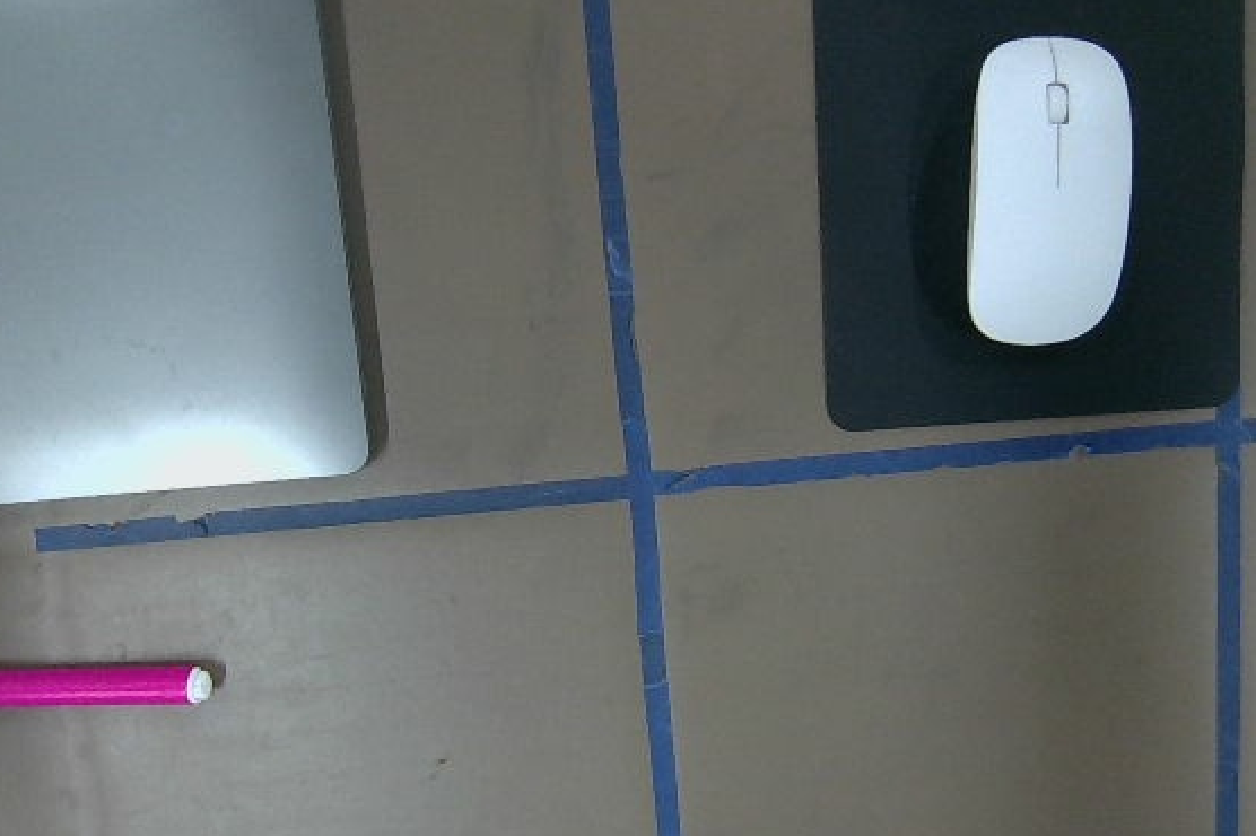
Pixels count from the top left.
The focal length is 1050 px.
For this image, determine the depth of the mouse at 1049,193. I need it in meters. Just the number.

0.386

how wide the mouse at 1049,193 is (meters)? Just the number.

0.059

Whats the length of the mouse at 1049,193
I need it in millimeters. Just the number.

112

